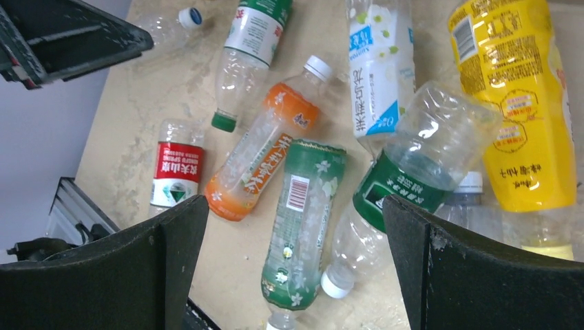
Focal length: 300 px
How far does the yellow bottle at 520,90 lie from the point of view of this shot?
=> Depth: 8.4 inches.
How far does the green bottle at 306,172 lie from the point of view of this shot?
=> Depth: 11.7 inches.
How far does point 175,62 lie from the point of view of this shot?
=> Depth: 20.5 inches.
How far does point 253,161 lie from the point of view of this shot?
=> Depth: 13.3 inches.
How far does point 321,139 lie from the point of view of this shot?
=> Depth: 14.2 inches.
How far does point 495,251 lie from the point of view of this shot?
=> Depth: 3.0 inches.
